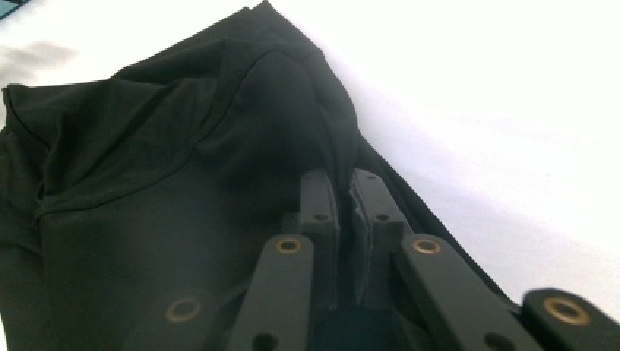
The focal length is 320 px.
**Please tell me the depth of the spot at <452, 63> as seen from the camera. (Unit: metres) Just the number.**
0.188

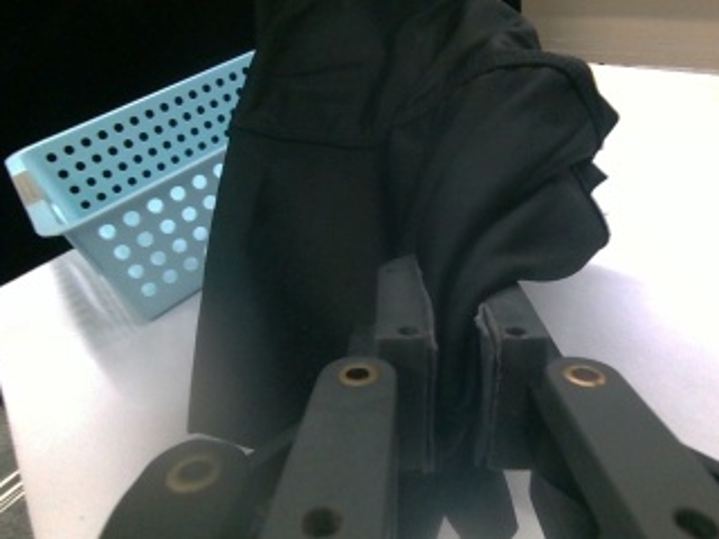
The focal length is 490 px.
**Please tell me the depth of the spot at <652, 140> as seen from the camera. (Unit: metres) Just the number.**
0.340

